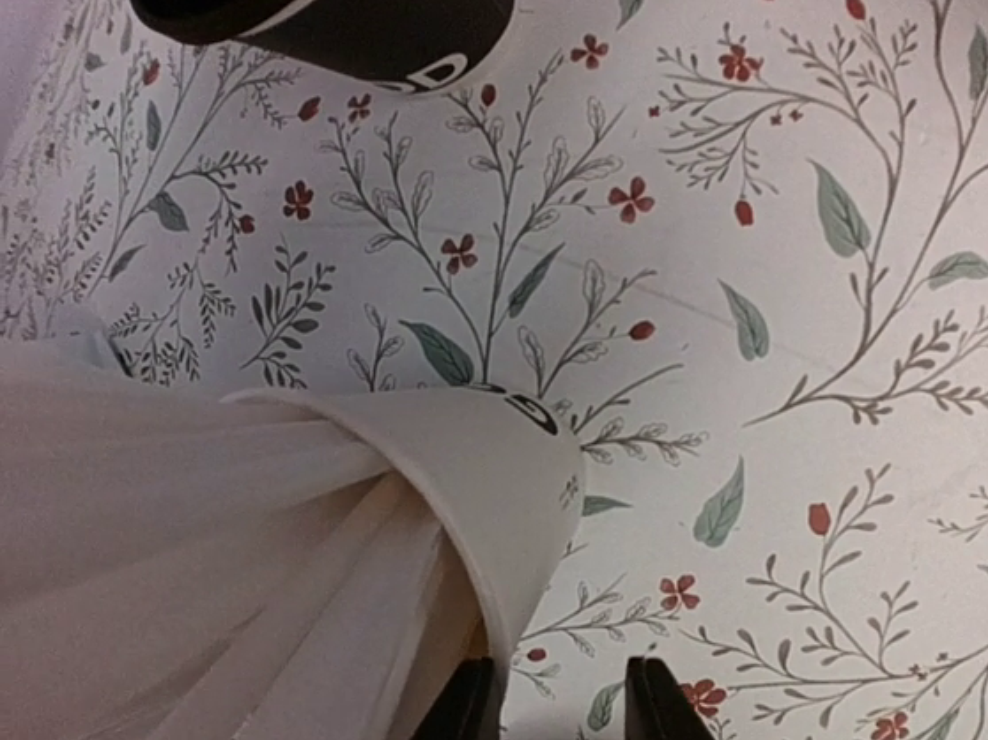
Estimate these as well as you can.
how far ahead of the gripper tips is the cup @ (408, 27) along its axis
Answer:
10.4 cm
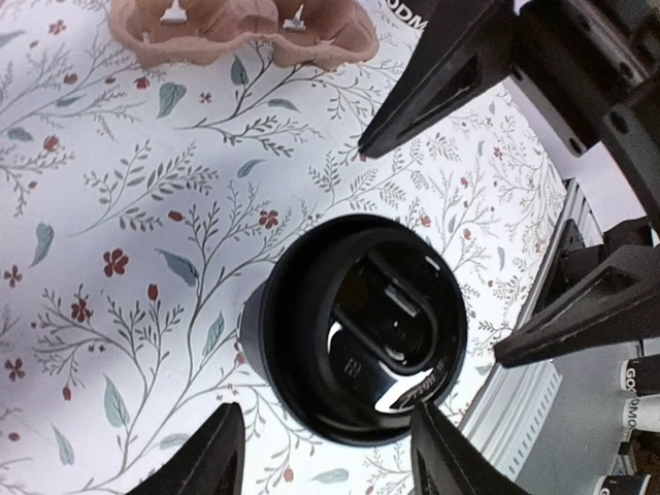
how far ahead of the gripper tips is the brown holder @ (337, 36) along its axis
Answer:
27.2 cm
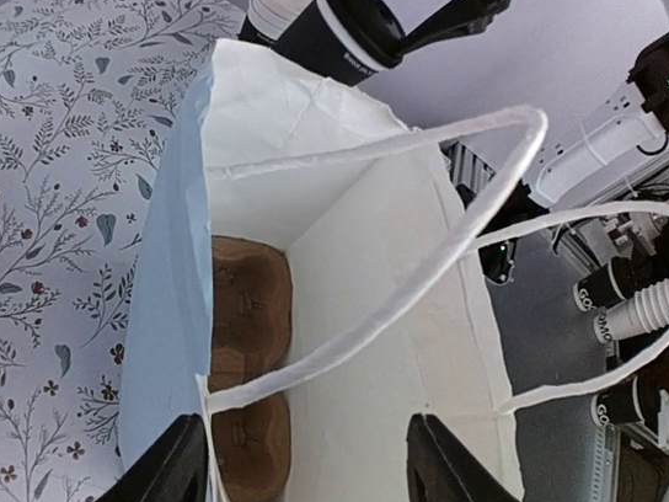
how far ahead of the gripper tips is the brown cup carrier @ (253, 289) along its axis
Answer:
22.4 cm
